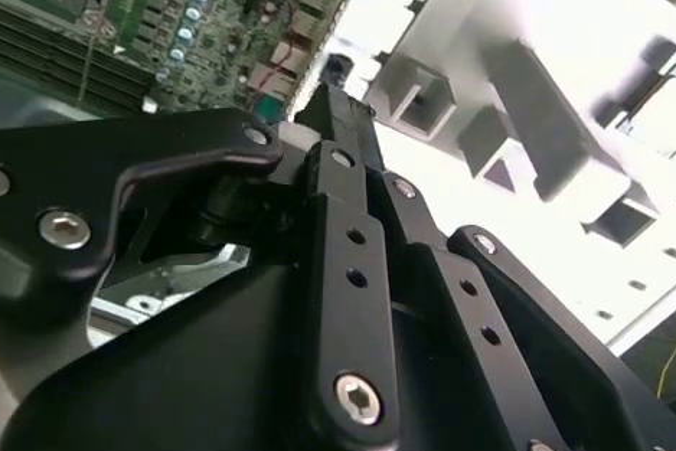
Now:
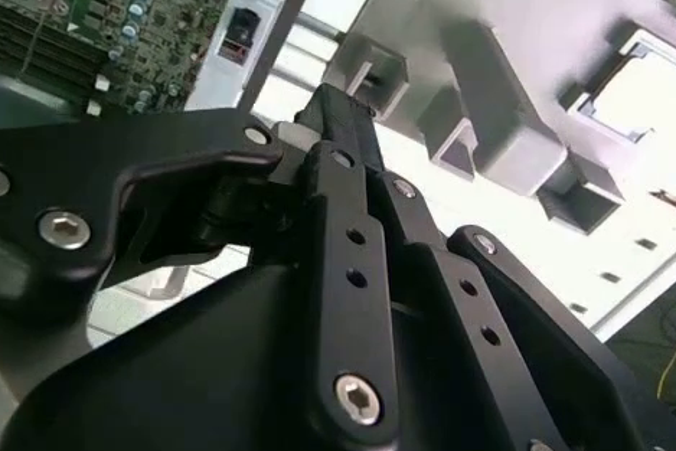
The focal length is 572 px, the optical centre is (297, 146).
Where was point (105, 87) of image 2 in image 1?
[153, 109]
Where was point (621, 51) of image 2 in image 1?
[660, 71]
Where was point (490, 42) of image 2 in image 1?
[532, 62]
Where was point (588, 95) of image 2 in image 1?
[626, 113]
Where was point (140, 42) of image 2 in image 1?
[186, 64]
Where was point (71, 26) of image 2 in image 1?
[117, 49]
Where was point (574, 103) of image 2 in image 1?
[612, 120]
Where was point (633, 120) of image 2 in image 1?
[669, 136]
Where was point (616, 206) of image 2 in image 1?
[651, 221]
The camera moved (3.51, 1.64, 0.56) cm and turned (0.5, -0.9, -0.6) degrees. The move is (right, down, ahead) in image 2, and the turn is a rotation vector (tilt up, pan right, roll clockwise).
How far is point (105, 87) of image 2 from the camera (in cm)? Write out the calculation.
In image 1: (153, 109)
Lens distortion: small
With the camera's turn undone = (153, 109) rotated by (-0.5, 0.9, 0.6) degrees = (163, 113)
Parallax in x = 163 − 105 = 58 px
Pixels from centre = 163 − 297 = -134 px
Depth = (focal length × move right − pixels from centre × move ahead) / parallax = (572 × 3.51 − (-134) × 0.56) / 58 = (2007.72 − (-75.04)) / 58 = 2082.76 / 58 = 35.9 cm
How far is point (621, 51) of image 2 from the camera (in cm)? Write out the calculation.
In image 1: (660, 71)
Lens distortion: small
With the camera's turn undone = (660, 71) rotated by (-0.5, 0.9, 0.6) degrees = (673, 79)
Parallax in x = 673 − 621 = 52 px
Pixels from centre = 673 − 297 = 376 px
Depth = (focal length × move right − pixels from centre × move ahead) / parallax = (572 × 3.51 − 376 × 0.56) / 52 = (2007.72 − 210.56) / 52 = 1797.16 / 52 = 34.6 cm
